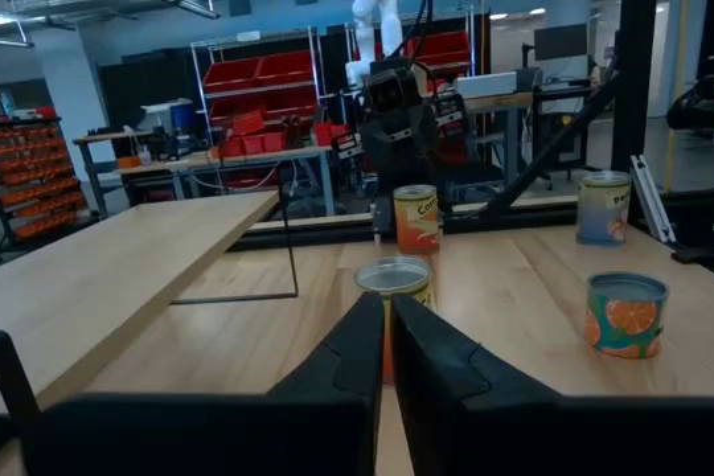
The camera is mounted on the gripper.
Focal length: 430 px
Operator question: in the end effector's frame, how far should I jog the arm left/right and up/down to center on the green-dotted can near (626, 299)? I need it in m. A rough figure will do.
Right by 0.23 m, then down by 0.12 m.
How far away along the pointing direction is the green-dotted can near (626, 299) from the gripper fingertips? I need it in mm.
238 mm.
